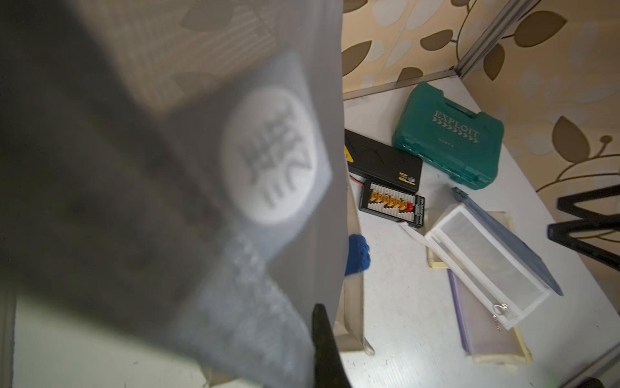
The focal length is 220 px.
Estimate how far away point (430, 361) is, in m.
0.398
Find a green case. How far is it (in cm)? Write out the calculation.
Location: (446, 134)
Edges: (402, 112), (498, 162)
Apparent span = sqrt((498 - 402)**2 + (162 - 112)**2) = 108 px
True span ~ 24.1 cm
Depth = focal length * true span / apparent span = 220 * 24.1 / 108 = 49.1 cm
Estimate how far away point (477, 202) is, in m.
0.517
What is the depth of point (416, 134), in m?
0.496
